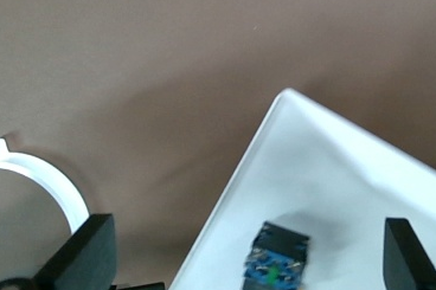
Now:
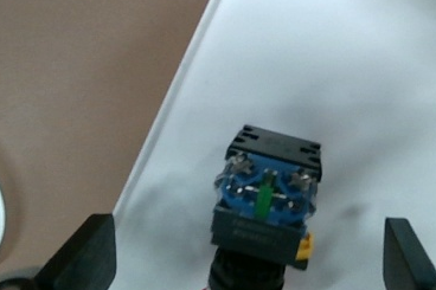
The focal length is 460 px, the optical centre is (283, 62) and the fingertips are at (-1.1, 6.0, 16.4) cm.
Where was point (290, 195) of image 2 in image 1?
[287, 274]
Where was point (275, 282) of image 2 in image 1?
out of view
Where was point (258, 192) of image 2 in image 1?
[269, 270]
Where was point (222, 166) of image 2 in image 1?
[249, 250]
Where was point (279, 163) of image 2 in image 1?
[281, 256]
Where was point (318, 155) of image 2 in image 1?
[306, 248]
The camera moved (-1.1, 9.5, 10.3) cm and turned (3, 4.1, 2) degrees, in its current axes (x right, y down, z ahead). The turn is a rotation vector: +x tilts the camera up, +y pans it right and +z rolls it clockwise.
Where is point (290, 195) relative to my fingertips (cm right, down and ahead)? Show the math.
Match in image 1: (287, 274)
Lens distortion: small
Without the rotation = (287, 274) rotated by (-3, -4.1, -2) degrees = (262, 305)
Disparity in y = 305 - 195 = 110 px
Pixels from centre = 305 - 62 = 243 px
Depth = (focal length · move down - pixels from centre · move ahead) / disparity = (460 · 9.5 - 243 · 10.3) / 110 = (4370 - 2502.9) / 110 = 1867.1 / 110 = 17.0 cm
Right of the camera = (x - centre x) · depth / focal length = (290 - 283) · 17.0 / 460 = 0.3 cm
Down from the camera = (y - centre y) · depth / focal length = (195 - 62) · 17.0 / 460 = 4.9 cm
From the fingertips = (right, down, depth) - fingertips = (0.3, 4.9, 17.0) - (-1.1, 6.0, 16.4) = (1.4, -1.1, 0.6) cm
Would closing now pinch that exact spot? maybe
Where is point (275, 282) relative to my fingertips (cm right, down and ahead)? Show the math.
Match in image 1: out of view, so can't triangulate
Depth by eye ≈ 17.4 cm
Right of the camera = (x - centre x) · depth / focal length = (275 - 283) · 17.4 / 460 = -0.3 cm
Down from the camera = (y - centre y) · depth / focal length = (282 - 62) · 17.4 / 460 = 8.3 cm
From the fingertips = (right, down, depth) - fingertips = (-0.3, 8.3, 17.4) - (-1.1, 6.0, 16.4) = (0.8, 2.3, 1.0) cm
Would closing now pinch that exact spot? no
